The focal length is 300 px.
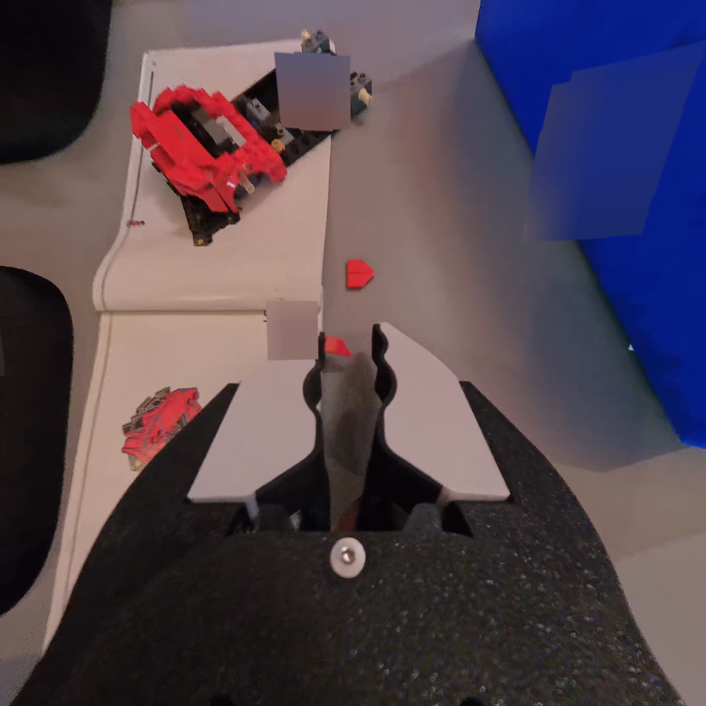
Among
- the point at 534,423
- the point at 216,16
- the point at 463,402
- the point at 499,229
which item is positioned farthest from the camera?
the point at 216,16

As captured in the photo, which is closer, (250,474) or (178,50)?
(250,474)

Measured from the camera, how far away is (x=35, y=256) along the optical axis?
7.15 inches

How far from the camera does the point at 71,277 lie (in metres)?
0.178

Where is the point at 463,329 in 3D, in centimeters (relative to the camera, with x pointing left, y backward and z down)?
(-5.9, -15.8, -1.2)

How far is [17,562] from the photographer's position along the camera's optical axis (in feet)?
0.451

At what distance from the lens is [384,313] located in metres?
0.163

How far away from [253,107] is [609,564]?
23.8 centimetres

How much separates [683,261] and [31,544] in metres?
0.302

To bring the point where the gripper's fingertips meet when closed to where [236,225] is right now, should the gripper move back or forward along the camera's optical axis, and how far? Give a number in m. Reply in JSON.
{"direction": "forward", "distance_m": 0.030}

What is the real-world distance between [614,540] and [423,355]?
0.429 feet

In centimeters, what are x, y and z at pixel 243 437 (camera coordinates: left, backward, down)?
(2.8, -7.6, 2.2)

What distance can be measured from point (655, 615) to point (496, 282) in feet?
0.543

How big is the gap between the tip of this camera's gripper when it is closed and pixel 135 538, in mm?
106

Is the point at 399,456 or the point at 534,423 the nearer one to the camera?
the point at 399,456

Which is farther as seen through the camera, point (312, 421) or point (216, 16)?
point (216, 16)

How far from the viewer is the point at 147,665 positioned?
0.039 m

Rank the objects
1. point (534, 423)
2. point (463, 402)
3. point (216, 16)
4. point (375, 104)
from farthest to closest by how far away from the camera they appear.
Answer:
point (216, 16), point (375, 104), point (534, 423), point (463, 402)

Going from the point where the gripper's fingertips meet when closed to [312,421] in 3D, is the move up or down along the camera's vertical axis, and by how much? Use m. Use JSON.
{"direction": "down", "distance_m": 0.028}

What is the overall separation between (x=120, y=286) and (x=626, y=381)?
0.891 ft

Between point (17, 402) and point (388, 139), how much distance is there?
24.7cm

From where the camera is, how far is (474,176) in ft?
0.573

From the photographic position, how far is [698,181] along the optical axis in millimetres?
95

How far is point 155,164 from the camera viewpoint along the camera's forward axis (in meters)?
0.164

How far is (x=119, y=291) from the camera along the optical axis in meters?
0.164

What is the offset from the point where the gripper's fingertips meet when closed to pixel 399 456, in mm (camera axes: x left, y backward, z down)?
(-12, 73, 34)

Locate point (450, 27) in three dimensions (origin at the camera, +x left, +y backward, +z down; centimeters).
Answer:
(-6.5, -19.6, -21.5)
